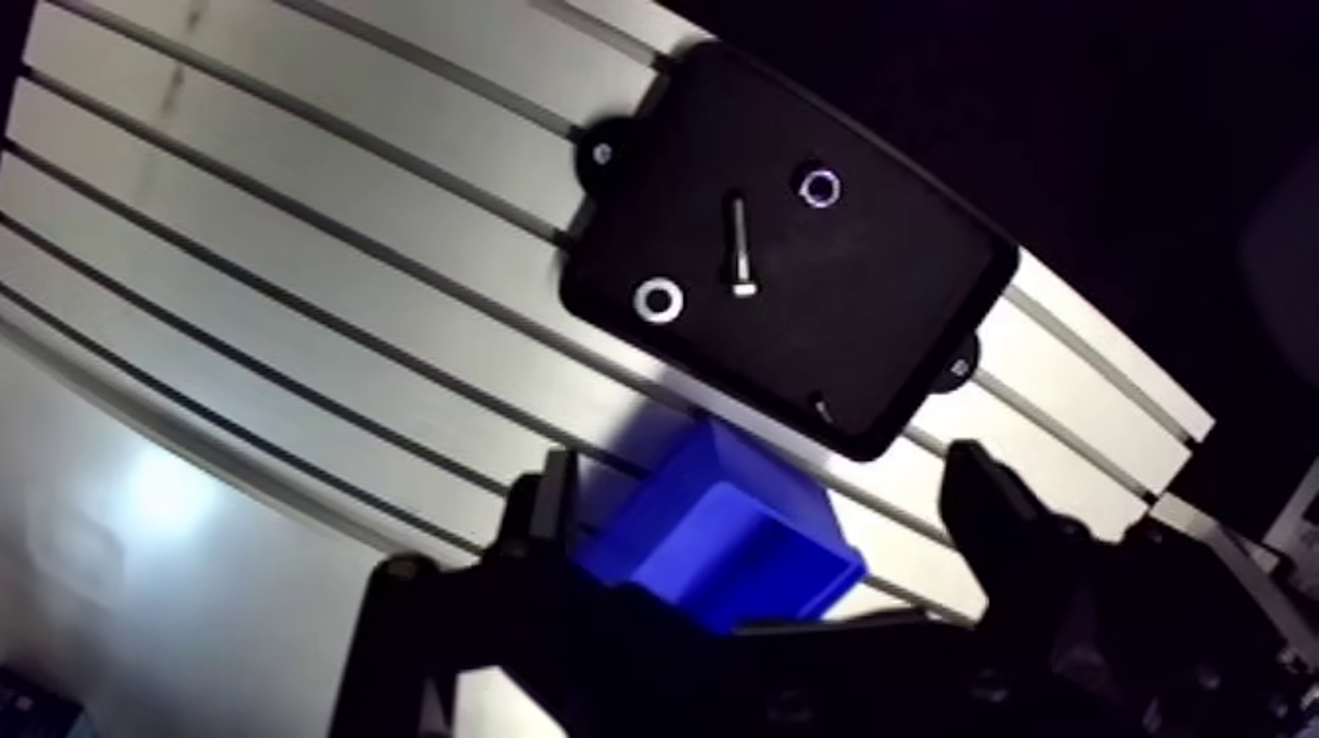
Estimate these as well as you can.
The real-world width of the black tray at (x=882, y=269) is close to 14.9 cm.
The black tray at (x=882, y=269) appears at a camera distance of 36.9 cm.
